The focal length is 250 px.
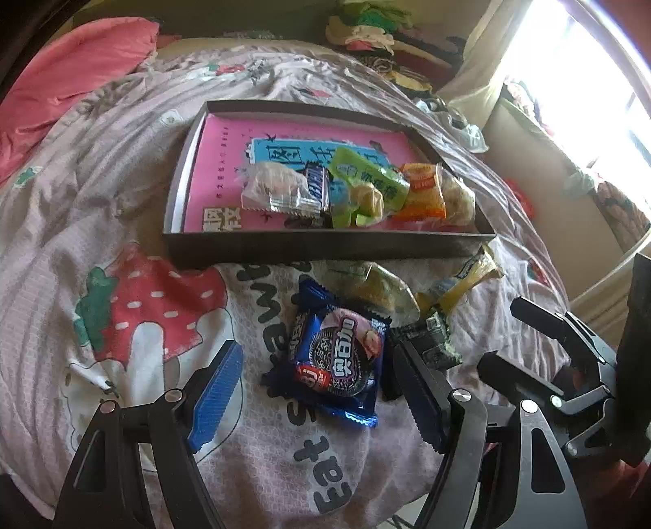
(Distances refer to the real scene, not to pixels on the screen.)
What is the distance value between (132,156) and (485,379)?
333 mm

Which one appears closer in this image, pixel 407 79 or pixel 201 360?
pixel 201 360

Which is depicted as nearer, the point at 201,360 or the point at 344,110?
the point at 201,360

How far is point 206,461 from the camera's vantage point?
0.318ft

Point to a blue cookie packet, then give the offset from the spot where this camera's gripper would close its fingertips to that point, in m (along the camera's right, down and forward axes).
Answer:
(337, 354), offset (0.010, 0.008, 0.007)

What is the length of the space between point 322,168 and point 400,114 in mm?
381

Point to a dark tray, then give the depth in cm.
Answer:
(325, 246), 16.8 cm

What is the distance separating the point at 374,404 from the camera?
132mm

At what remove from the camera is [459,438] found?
5.2cm

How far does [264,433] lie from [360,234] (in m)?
0.137

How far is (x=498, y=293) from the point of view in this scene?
214 millimetres

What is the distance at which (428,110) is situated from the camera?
3.775ft

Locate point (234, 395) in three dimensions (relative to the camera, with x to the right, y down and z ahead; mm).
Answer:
(-48, 65, 123)

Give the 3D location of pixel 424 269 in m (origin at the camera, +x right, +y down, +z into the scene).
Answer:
(0.093, -0.008, 0.211)

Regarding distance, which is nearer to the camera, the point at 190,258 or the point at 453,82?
the point at 190,258

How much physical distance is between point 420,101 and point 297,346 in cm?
165.7

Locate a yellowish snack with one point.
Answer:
(382,289)

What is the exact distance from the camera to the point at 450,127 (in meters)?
1.028

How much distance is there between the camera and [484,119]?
1.202 meters

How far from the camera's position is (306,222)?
184 millimetres
